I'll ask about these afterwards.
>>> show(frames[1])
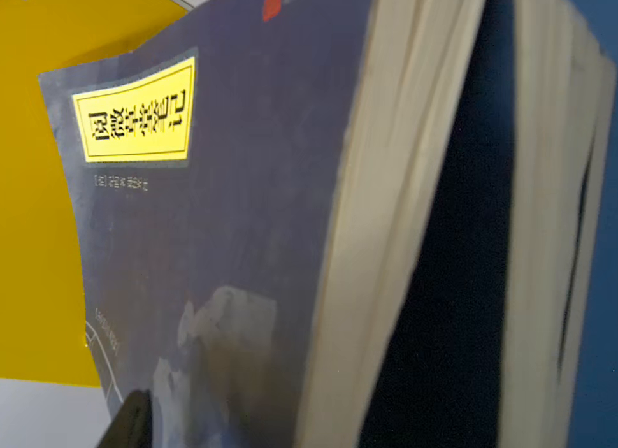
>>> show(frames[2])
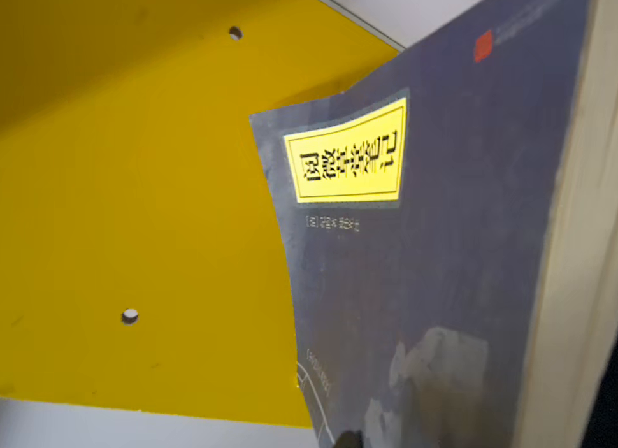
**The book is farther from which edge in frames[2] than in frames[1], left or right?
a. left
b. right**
a

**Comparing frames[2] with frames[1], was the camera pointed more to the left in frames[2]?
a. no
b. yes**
b

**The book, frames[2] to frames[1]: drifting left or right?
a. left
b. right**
a

